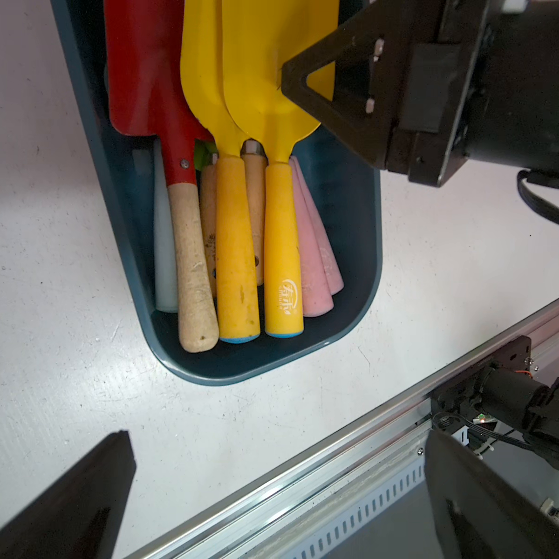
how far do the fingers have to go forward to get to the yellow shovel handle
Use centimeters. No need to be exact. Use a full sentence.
For the fingertips to be even with the yellow shovel handle, the arm must advance 11 cm.
